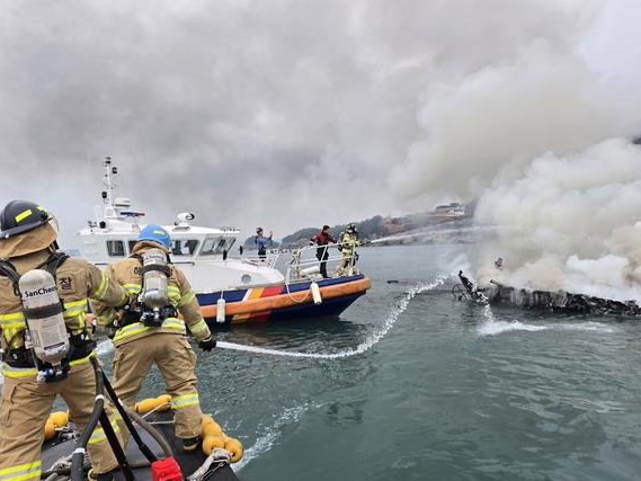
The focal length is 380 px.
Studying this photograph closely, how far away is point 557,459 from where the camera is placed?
13.9 ft

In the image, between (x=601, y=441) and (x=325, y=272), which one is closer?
(x=601, y=441)

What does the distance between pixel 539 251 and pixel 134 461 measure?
18074mm

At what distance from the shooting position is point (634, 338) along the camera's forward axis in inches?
349

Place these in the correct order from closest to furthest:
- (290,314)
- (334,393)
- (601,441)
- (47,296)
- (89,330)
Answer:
(47,296), (89,330), (601,441), (334,393), (290,314)

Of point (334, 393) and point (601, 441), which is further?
point (334, 393)

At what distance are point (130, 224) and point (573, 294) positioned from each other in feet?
48.6

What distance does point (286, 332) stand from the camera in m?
11.1

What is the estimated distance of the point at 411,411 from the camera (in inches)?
219

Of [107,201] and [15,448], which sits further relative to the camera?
[107,201]

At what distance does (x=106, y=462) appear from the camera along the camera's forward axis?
284cm

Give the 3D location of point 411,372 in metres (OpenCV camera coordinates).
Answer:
(1.74, 2.51, 7.23)

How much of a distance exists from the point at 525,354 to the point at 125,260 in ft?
26.0

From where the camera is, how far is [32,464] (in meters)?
2.39

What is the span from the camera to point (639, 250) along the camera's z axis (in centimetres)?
1337

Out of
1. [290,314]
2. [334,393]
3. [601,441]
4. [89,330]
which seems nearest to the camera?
[89,330]

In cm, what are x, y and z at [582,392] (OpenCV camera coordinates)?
(417, 242, 596)

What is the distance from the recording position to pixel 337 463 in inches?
170

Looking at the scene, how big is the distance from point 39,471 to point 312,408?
3.91 meters

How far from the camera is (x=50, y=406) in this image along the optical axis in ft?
8.33

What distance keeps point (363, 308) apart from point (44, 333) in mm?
13578

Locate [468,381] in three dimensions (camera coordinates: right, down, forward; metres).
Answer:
(2.58, 2.46, 6.61)

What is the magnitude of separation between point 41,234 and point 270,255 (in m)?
10.4
